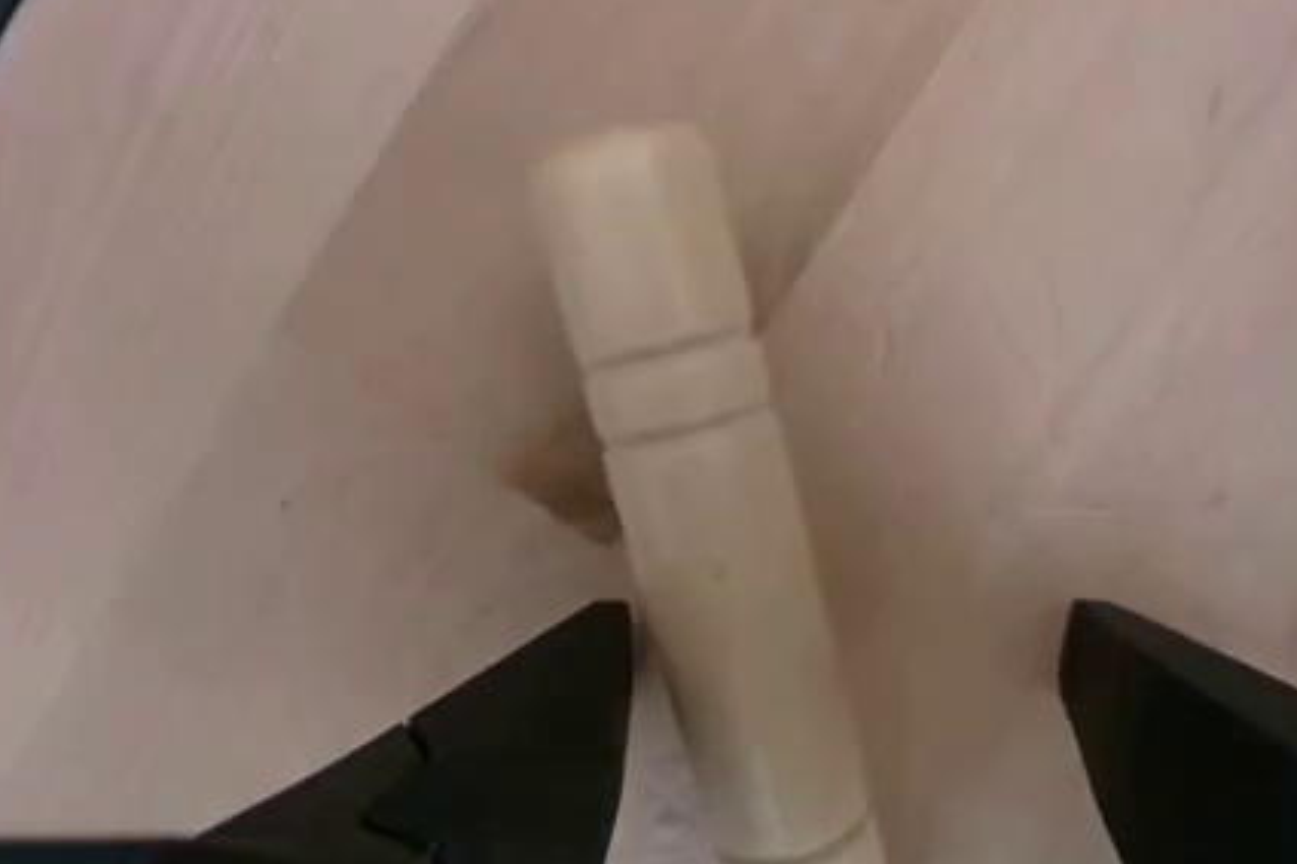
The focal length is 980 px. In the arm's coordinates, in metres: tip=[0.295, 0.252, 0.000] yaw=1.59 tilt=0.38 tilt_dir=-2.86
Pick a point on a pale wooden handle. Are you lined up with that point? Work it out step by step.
Pale wooden handle: at (700, 560)
Going straight down, the gripper lands at: (844, 636)
Gap right in the image ~ -0.014 m
Gap up in the image ~ 0.009 m
Image right, in the arm's axes = (cos(yaw), sin(yaw)) = (cos(1.59), sin(1.59)) = (-0.019, 1.000)
Image up, in the arm's axes = (-sin(yaw), cos(yaw)) = (-1.000, -0.019)
Move = gap right * image right + gap up * image up = -0.014 * (-0.019, 1.000) + 0.009 * (-1.000, -0.019) = (-0.009, -0.014) m
New position = tip + move = (0.295, 0.252) + (-0.009, -0.014) = (0.286, 0.238) m
Length of the move = sqrt((-0.009)**2 + (-0.014)**2) = 0.017 m
Lined up (within 0.02 m)? 0.017 < 0.02, so yes
